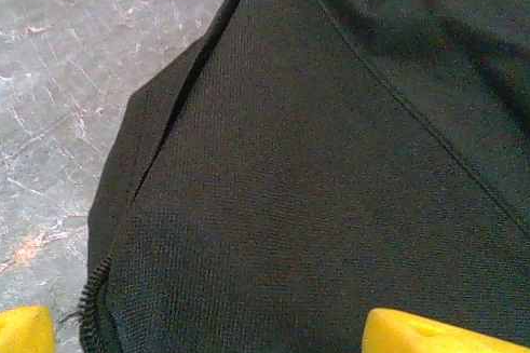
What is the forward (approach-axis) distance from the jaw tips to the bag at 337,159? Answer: 0.076 m.
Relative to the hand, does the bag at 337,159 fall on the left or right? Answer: Right.
